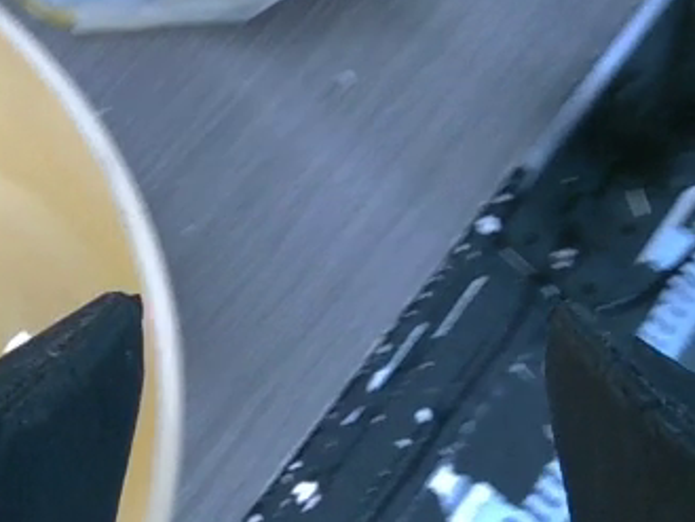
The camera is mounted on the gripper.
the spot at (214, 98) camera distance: 452 millimeters.
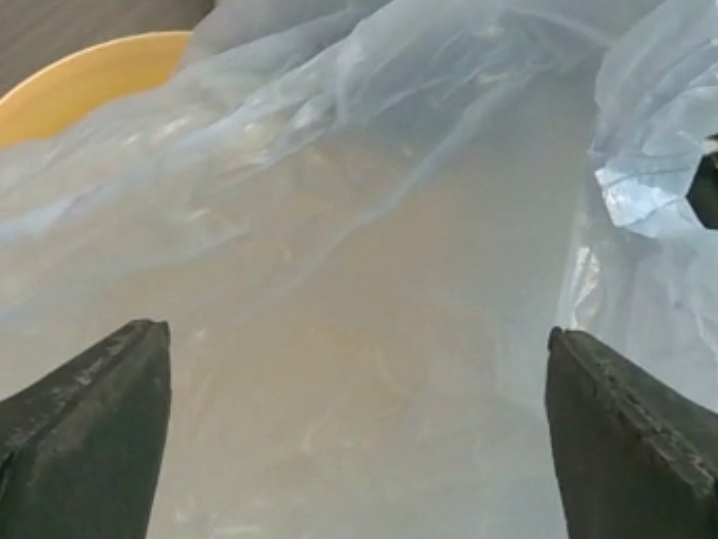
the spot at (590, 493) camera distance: 120 millimeters.
